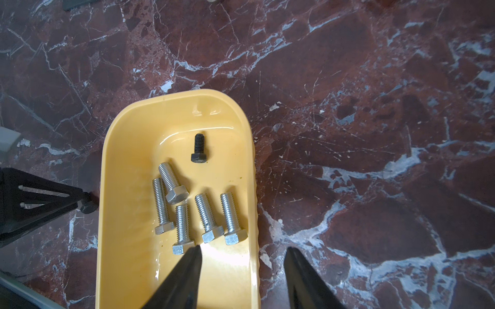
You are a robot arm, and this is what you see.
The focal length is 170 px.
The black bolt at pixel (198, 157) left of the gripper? yes
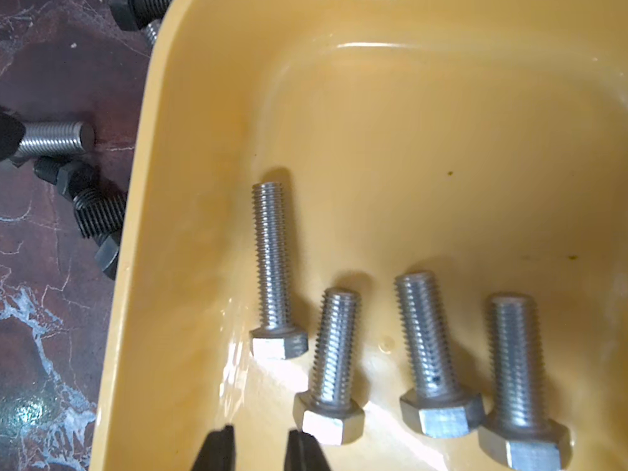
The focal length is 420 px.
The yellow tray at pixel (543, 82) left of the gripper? no
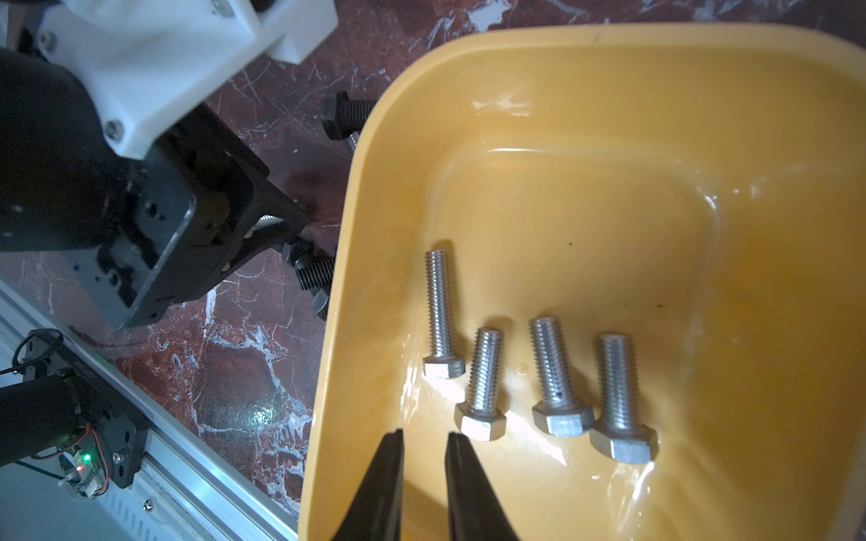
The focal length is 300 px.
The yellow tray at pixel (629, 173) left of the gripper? no
